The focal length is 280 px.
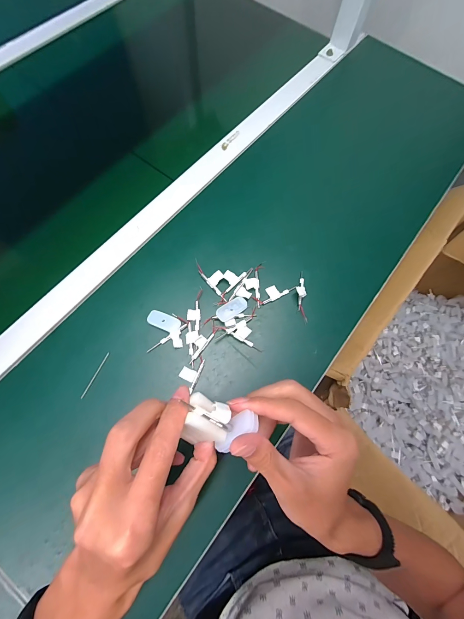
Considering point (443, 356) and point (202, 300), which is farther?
point (443, 356)

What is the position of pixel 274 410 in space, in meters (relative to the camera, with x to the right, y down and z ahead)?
(0.032, 0.075, 0.204)

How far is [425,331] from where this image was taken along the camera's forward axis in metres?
0.720

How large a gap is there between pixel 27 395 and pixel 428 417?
0.807 meters

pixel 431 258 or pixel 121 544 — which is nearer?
pixel 121 544

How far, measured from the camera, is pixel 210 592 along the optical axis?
433 millimetres

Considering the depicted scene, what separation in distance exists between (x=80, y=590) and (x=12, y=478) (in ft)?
0.596

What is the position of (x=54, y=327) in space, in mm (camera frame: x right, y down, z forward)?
(-224, 23, 347)

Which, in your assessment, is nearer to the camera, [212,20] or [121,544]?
[121,544]

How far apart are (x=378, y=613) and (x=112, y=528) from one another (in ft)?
1.395

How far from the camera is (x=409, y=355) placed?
0.708 meters

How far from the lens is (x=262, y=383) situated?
1.140 ft

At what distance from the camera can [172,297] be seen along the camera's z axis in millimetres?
366

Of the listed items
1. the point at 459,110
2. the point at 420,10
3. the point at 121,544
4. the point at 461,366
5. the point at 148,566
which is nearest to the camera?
the point at 121,544

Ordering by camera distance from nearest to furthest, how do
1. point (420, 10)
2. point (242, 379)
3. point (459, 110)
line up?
point (242, 379)
point (459, 110)
point (420, 10)

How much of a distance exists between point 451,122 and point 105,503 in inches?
27.85

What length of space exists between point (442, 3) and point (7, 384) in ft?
4.755

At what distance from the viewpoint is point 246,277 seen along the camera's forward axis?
1.247 feet

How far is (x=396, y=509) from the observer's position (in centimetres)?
39.3

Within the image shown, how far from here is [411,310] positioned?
798 millimetres

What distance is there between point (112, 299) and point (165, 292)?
0.225 ft

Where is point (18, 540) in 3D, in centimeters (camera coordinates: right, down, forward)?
(-22.2, 24.1, 28.6)

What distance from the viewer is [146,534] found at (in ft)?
0.508
